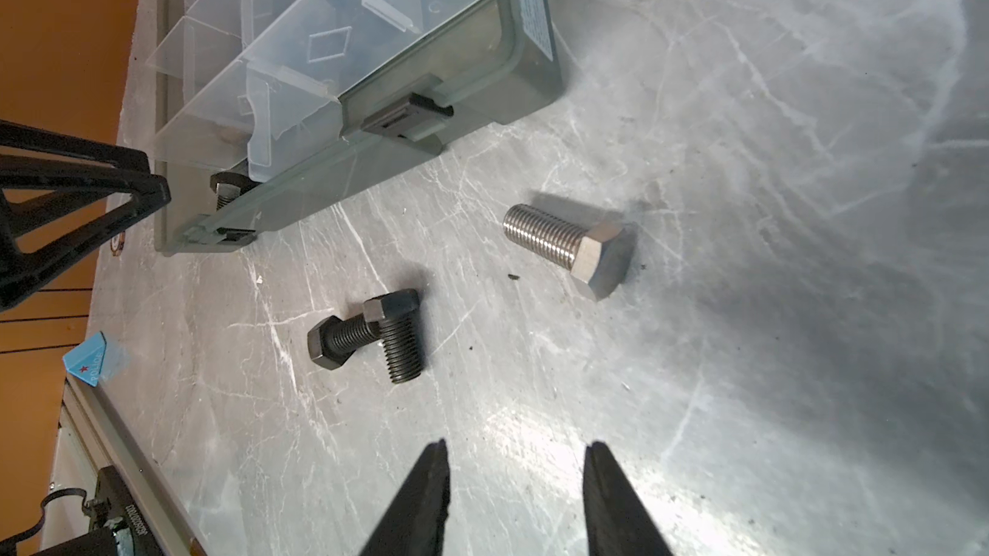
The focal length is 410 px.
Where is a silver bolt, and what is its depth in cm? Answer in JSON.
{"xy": [595, 252], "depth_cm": 13.6}
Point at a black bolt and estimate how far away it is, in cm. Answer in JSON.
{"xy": [388, 310], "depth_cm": 19.1}
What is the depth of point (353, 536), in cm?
22.5
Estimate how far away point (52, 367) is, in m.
0.545
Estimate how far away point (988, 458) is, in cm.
10.2
